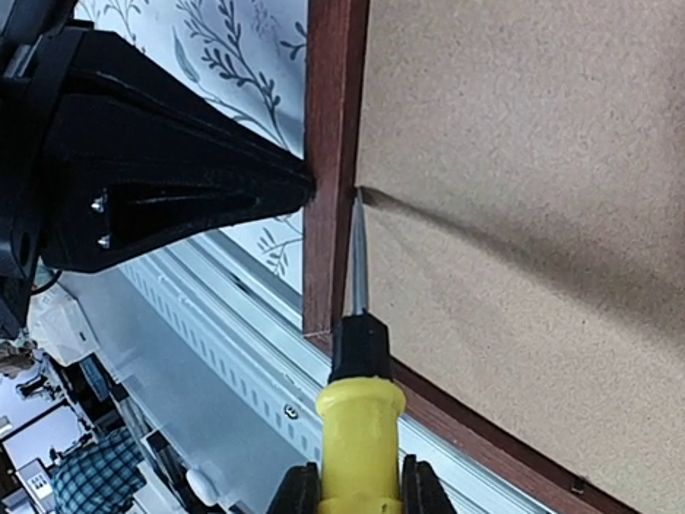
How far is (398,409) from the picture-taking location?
3.95 inches

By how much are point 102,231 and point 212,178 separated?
3.9 cm

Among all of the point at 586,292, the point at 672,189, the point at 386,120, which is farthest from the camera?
the point at 386,120

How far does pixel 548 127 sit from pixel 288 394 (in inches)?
8.33

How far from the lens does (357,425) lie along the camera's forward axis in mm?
93

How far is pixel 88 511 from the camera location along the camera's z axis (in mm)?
2134

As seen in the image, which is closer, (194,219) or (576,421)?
(576,421)

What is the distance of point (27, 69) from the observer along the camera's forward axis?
110 millimetres

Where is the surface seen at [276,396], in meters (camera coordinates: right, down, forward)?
(-0.038, 0.081, 0.281)

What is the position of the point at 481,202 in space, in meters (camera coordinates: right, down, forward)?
(0.035, -0.014, 0.122)

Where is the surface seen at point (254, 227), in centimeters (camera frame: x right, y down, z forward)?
(-3.9, -1.3, 21.9)

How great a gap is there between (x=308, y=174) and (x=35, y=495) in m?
3.882

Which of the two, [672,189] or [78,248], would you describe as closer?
[672,189]

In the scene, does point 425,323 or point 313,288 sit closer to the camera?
point 425,323

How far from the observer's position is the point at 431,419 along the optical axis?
167mm

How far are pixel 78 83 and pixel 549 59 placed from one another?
0.386ft

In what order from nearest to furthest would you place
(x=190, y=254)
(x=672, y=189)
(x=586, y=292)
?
(x=672, y=189)
(x=586, y=292)
(x=190, y=254)

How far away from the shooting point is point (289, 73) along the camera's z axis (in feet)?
0.526

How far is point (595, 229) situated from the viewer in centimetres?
10.3

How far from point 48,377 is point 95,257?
3.820 m

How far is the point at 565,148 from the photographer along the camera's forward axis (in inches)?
3.92

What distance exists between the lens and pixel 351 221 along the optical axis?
0.525 feet

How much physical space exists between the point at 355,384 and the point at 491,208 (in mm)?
56
